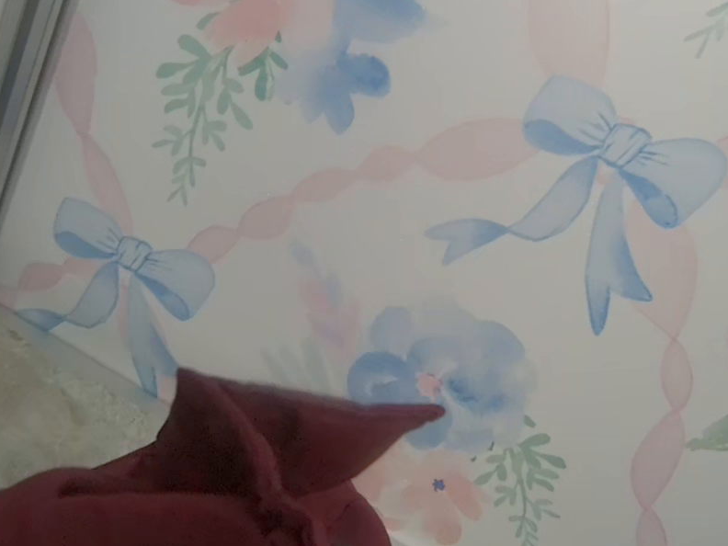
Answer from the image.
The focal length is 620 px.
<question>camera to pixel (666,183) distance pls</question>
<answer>I'd say 18.0 inches.</answer>
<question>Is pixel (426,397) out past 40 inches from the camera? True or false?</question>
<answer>false</answer>
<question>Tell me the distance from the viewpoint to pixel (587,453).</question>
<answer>Close to 21.9 inches.</answer>
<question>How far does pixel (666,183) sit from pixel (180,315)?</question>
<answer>The distance is about 15.5 inches.</answer>
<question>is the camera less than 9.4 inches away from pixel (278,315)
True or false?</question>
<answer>false</answer>
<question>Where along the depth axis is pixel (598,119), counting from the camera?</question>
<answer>I'd say 17.4 inches.</answer>
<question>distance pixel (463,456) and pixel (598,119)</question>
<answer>11.4 inches</answer>
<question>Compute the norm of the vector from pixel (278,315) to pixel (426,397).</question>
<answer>It's about 5.6 inches.</answer>
